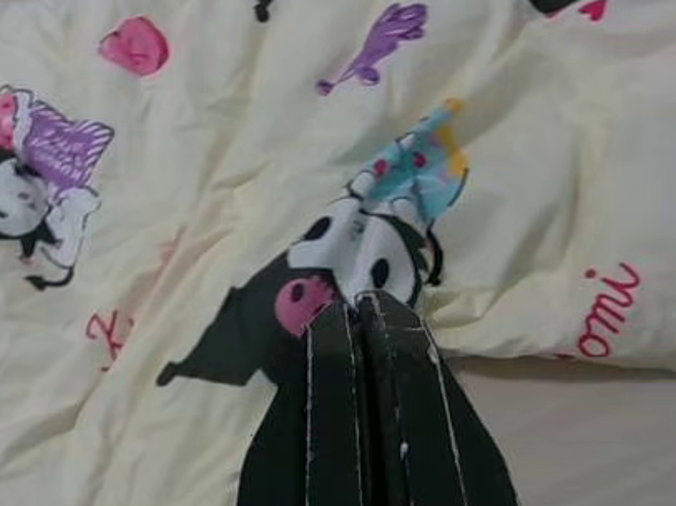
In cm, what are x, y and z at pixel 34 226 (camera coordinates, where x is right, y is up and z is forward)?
(-25.6, 2.2, 56.8)

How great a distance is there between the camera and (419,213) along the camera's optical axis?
47.8 cm

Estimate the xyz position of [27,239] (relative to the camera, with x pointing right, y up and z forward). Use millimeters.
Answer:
(-258, 11, 559)

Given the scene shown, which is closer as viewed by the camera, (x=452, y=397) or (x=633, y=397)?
(x=452, y=397)

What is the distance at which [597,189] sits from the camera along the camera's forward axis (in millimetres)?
482

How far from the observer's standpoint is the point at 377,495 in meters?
0.07

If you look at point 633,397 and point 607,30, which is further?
point 607,30

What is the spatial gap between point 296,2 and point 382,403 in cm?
63.9

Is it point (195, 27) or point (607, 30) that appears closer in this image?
point (607, 30)

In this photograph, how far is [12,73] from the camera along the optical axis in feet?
2.17

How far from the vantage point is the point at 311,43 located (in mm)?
633

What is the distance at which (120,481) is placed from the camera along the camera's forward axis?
42.2 cm

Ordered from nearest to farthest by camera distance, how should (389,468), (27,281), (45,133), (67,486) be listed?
(389,468)
(67,486)
(27,281)
(45,133)

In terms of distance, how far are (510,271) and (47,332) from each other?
1.102ft

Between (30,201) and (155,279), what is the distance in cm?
15.1

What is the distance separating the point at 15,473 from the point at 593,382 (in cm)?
38.5

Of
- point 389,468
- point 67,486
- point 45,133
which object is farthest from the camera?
point 45,133

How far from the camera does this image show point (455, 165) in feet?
1.66

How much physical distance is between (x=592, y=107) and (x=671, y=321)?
0.18 meters

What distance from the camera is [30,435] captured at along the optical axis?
1.473 ft

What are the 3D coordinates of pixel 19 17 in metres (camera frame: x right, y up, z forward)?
(-0.334, 0.247, 0.703)

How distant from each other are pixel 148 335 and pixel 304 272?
13.7 centimetres

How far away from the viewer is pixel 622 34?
0.56m
